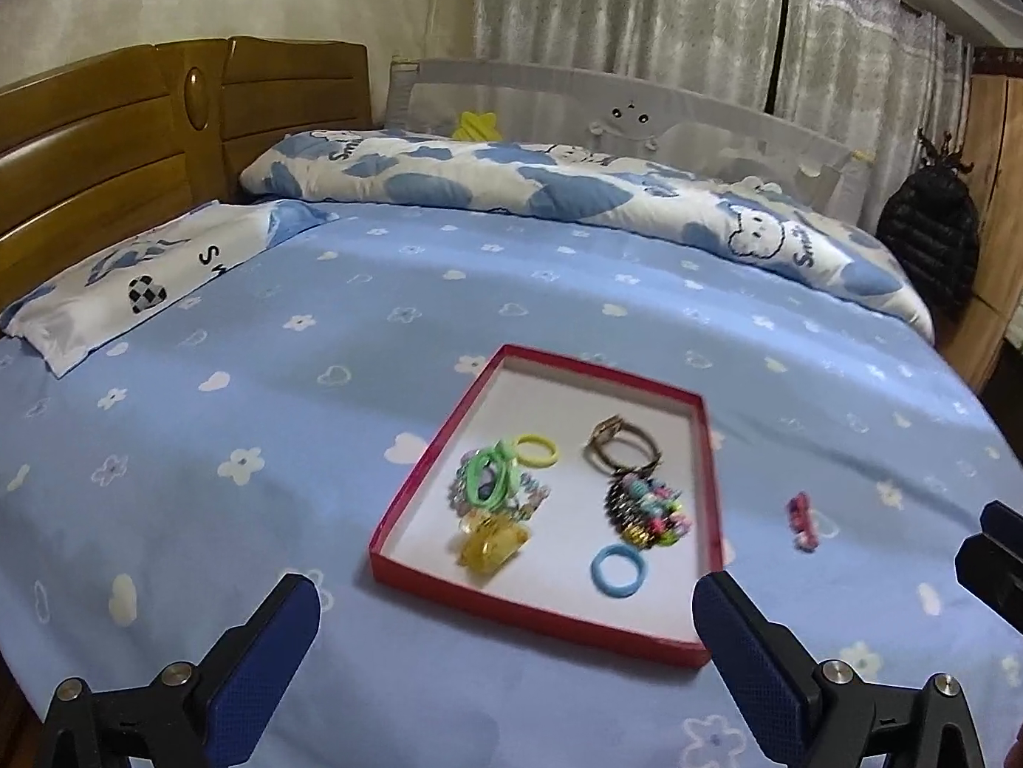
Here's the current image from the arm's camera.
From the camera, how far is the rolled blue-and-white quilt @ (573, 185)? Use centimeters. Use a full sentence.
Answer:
The rolled blue-and-white quilt @ (573, 185) sits 96.0 centimeters from the camera.
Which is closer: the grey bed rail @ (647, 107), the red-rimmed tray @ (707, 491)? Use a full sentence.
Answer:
Between the grey bed rail @ (647, 107) and the red-rimmed tray @ (707, 491), the one more in the foreground is the red-rimmed tray.
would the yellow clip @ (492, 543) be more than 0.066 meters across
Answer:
Nope
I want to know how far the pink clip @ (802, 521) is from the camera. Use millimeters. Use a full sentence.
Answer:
From the viewpoint of this photo, the pink clip @ (802, 521) is 333 millimeters away.
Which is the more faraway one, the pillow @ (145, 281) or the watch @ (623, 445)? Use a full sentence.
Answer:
Out of the pillow @ (145, 281) and the watch @ (623, 445), the one further from the camera is the pillow.
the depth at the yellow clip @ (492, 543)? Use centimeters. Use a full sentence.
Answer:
Seen from the camera, the yellow clip @ (492, 543) lies at a depth of 27.5 centimeters.
